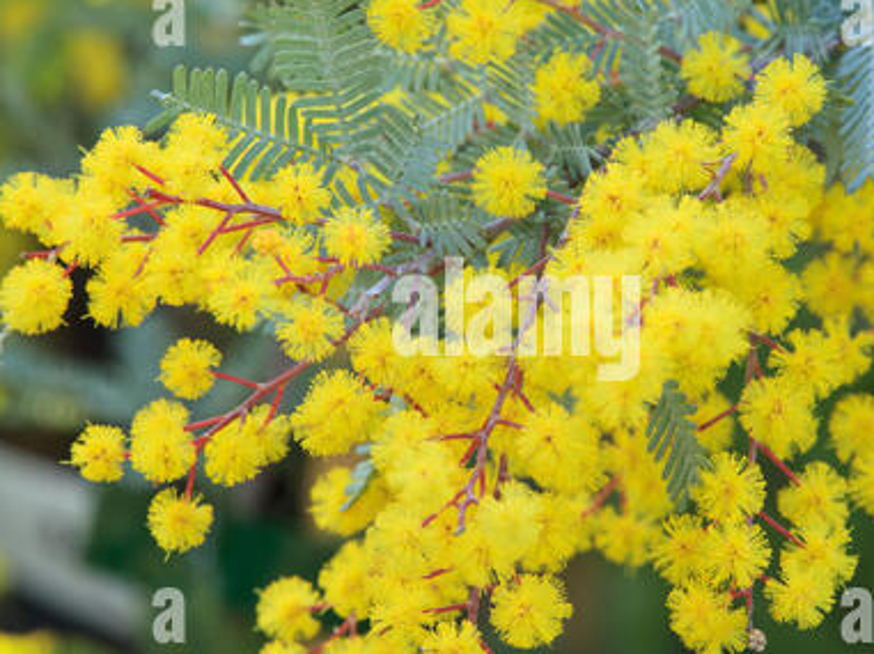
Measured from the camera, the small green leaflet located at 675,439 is 16.8 cm away.
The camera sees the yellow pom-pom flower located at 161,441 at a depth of 16.8 cm.
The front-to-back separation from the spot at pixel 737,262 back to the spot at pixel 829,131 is 3.1 cm.
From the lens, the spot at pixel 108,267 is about 16.9 cm away.
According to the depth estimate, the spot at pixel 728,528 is 16.7 cm from the camera.
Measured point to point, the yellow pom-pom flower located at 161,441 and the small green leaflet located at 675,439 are 6.2 cm apart.
